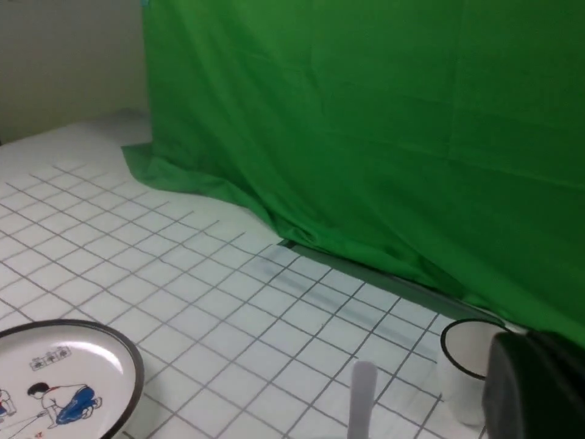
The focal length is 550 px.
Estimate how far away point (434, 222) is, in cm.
67.5
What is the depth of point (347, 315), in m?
0.655
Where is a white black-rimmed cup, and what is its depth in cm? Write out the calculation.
Position in the image: (468, 334)
Edge pixels: (453, 413), (477, 319)
Size in pixels = √((477 - 453)² + (413 - 319)²) = 97 px
Physical size ≈ 9.4 cm
Distance = focal length × physical size / size in pixels = 550 × 9.4 / 97 = 53.3 cm
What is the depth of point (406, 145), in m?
0.649
